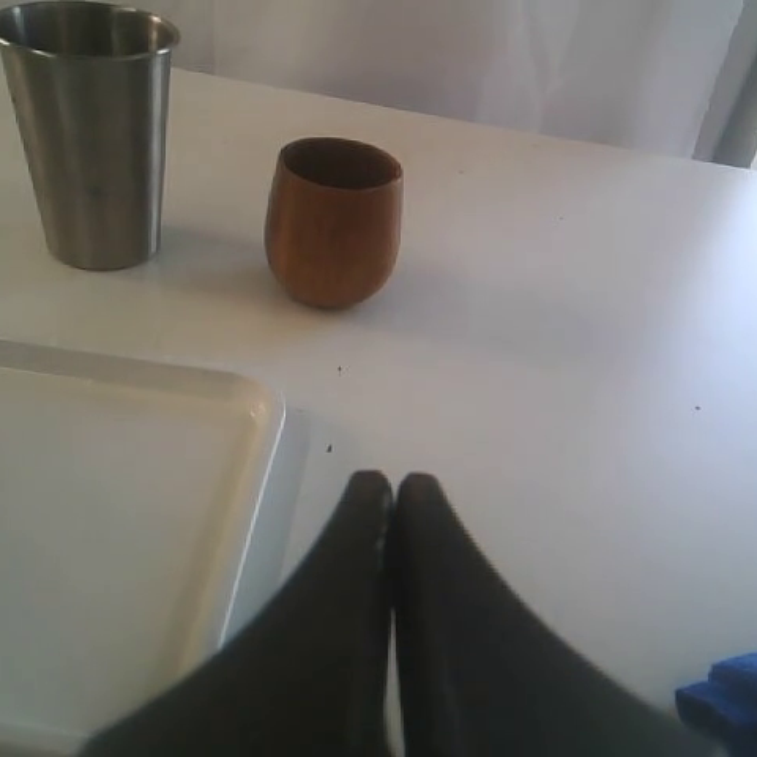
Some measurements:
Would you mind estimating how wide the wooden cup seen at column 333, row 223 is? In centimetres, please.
7.2 cm.

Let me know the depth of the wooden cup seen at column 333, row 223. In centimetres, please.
39.5 cm.

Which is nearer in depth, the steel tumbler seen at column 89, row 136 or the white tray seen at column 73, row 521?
The white tray.

